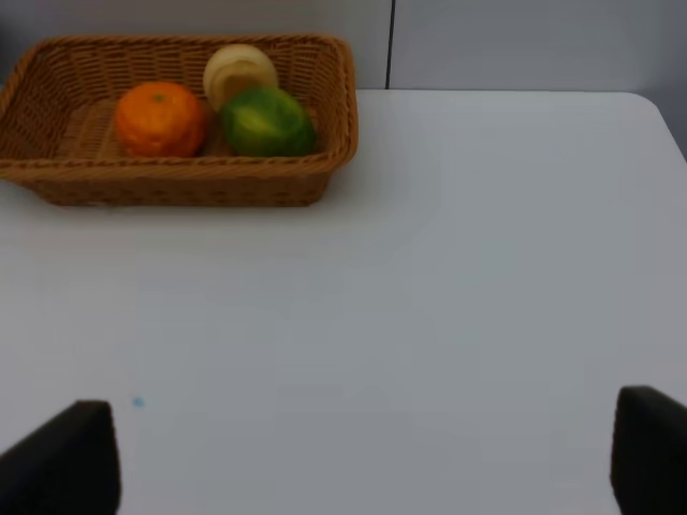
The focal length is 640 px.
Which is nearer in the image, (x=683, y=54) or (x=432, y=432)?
(x=432, y=432)

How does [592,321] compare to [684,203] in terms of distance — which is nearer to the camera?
[592,321]

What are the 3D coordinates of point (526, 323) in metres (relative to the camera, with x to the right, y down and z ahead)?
(0.133, 0.044, 0.466)

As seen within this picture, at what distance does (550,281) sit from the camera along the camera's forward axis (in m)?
0.49

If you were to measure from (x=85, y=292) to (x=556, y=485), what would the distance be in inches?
13.74

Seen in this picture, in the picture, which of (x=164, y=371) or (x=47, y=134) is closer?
(x=164, y=371)

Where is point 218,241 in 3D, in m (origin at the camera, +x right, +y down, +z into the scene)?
(-0.099, -0.016, 0.519)

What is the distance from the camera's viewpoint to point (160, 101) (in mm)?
528

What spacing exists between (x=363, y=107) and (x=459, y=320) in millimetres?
270

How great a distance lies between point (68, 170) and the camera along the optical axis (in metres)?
0.47

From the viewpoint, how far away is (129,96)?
533mm

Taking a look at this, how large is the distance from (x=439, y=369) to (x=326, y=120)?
25.2 centimetres

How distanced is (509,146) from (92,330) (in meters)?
0.39

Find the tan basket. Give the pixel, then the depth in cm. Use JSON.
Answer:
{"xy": [177, 177], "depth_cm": 48.0}

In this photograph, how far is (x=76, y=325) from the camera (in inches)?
18.21

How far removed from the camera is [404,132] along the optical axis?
617 mm

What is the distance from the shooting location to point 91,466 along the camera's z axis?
10.9 centimetres

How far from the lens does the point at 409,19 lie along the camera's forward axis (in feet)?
1.96
